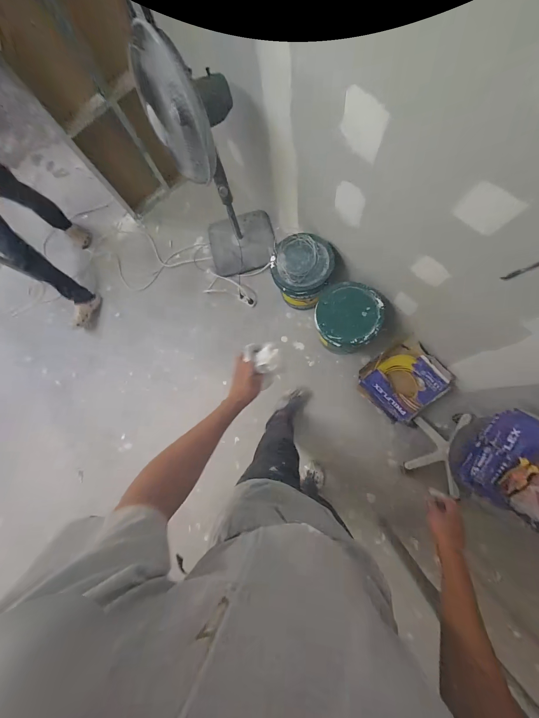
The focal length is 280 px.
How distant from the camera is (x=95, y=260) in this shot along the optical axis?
1.687 m

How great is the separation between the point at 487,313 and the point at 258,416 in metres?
1.104

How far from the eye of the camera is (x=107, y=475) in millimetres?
1531

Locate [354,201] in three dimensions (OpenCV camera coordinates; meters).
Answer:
(0.305, -0.569, 1.007)

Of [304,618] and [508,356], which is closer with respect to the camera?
[304,618]

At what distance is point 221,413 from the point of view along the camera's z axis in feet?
1.942

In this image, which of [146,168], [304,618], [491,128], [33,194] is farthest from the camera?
[146,168]

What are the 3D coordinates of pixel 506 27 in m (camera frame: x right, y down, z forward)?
(0.521, -0.729, 0.613)

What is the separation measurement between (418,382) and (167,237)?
1.581 meters

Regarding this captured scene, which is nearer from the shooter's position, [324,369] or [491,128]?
[491,128]

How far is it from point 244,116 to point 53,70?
73.9cm

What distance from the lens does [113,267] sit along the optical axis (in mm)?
1652

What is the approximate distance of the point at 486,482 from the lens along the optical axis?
32.06 inches

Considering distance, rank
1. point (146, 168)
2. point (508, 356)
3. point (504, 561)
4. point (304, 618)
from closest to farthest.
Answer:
point (304, 618)
point (508, 356)
point (504, 561)
point (146, 168)

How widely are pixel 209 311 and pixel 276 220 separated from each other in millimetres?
639

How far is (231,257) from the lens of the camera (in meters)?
1.613

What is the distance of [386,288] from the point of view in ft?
4.241

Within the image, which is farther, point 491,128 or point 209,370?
point 209,370

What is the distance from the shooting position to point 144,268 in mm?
1680

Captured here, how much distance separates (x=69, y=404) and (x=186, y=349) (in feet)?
2.511

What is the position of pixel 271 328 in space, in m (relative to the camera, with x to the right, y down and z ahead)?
(0.010, -0.171, 1.584)

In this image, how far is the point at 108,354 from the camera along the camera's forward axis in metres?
1.618

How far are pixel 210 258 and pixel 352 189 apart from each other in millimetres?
932
